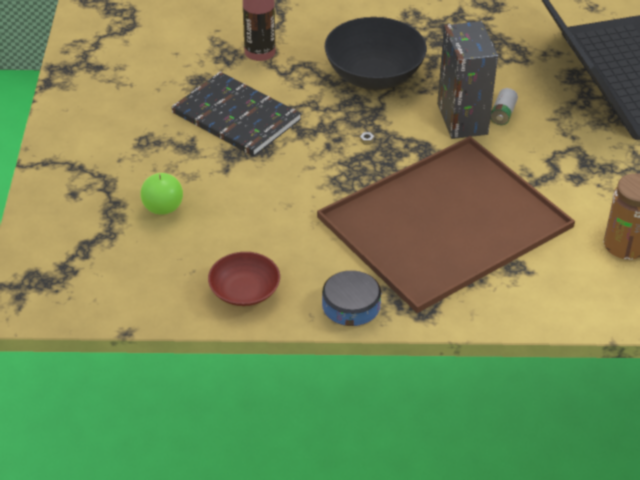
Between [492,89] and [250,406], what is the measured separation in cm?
104.1

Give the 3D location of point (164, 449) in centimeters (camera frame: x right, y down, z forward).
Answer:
(-32.6, 43.9, 280.1)

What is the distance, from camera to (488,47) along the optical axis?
6.951 feet

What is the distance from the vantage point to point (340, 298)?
1.90 m

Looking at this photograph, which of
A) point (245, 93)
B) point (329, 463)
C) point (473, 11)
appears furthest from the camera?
point (329, 463)

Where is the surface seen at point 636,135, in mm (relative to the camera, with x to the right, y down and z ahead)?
(521, -172, 2200)

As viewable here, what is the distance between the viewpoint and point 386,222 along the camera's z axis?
2062mm

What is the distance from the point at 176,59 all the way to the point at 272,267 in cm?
56.5

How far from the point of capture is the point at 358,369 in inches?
116.56

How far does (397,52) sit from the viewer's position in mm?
2353

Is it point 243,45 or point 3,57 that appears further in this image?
point 3,57

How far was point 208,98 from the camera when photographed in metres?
2.26

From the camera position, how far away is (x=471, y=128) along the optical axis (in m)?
2.20

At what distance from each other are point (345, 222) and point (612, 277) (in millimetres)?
411

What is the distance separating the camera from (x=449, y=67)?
216.1cm

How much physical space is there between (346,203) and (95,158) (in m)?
0.42

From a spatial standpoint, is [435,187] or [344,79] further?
[344,79]
